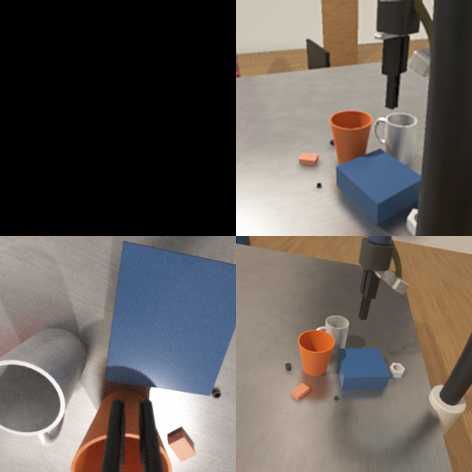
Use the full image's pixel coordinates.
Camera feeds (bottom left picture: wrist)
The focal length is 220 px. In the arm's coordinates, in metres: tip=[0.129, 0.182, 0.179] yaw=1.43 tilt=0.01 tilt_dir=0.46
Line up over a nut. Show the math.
Nut: pixel (217, 395)
Going straight down, the gripper lands at: (130, 340)
Gap right in the picture ≈ 0.108 m
Gap up in the picture ≈ -0.084 m
Picture right, in the arm's axes = (cos(yaw), sin(yaw)) = (cos(1.43), sin(1.43)) = (0.140, 0.990)
Picture up, in the arm's axes = (-sin(yaw), cos(yaw)) = (-0.990, 0.140)
Move = gap right · picture right + gap up · picture up = 0.108 · (0.140, 0.990) + (-0.084) · (-0.990, 0.140) = (0.098, 0.095) m
Goal = tip + move = (0.129, 0.182) + (0.098, 0.095) = (0.227, 0.277) m
Length of the move = √(0.098² + 0.095²) = 0.136 m
Already lined up (within 0.02 m)? 0.136 ≥ 0.02, so no
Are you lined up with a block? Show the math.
Block: pixel (181, 446)
Going straight down, the gripper lands at: (130, 340)
Gap right in the picture ≈ 0.065 m
Gap up in the picture ≈ -0.155 m
Picture right, in the arm's axes = (cos(yaw), sin(yaw)) = (cos(1.43), sin(1.43)) = (0.140, 0.990)
Picture up, in the arm's axes = (-sin(yaw), cos(yaw)) = (-0.990, 0.140)
Move = gap right · picture right + gap up · picture up = 0.065 · (0.140, 0.990) + (-0.155) · (-0.990, 0.140) = (0.163, 0.043) m
Goal = tip + move = (0.129, 0.182) + (0.163, 0.043) = (0.292, 0.225) m
Length of the move = √(0.163² + 0.043²) = 0.169 m
Lined up (within 0.02 m)? 0.169 ≥ 0.02, so no
